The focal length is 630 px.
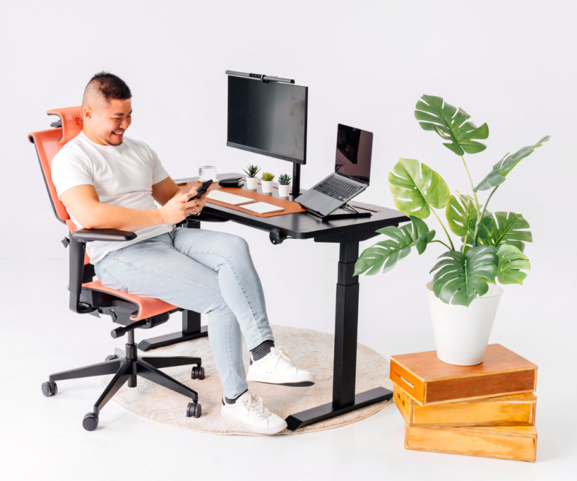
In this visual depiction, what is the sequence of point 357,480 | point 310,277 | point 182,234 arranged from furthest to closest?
point 310,277 > point 182,234 > point 357,480

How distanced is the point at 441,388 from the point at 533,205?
2.99 meters

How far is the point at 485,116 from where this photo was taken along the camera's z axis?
4.65 m

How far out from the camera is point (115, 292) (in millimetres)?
2316

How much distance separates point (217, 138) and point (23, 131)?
141cm

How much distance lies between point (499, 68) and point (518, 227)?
8.67 ft

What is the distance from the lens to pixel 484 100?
4625 mm

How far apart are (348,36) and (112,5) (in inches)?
66.6

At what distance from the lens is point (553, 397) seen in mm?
2646

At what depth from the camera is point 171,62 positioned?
4566mm

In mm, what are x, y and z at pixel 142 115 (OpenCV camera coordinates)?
(-1082, -927, 4641)

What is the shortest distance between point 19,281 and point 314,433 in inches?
98.9

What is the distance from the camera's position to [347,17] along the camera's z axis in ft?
14.8

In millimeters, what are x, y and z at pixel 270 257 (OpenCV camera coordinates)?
(-136, 123, 4668)

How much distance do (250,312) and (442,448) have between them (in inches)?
33.2

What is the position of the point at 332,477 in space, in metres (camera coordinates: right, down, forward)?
(0.15, 0.80, 2.12)

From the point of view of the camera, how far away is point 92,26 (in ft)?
14.5

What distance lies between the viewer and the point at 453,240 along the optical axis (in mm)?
4789

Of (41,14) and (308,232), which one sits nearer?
(308,232)

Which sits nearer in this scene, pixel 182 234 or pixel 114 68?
pixel 182 234

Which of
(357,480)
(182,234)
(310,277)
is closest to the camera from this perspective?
(357,480)

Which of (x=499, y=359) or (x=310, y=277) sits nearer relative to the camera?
(x=499, y=359)

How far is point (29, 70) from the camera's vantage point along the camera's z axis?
14.6ft
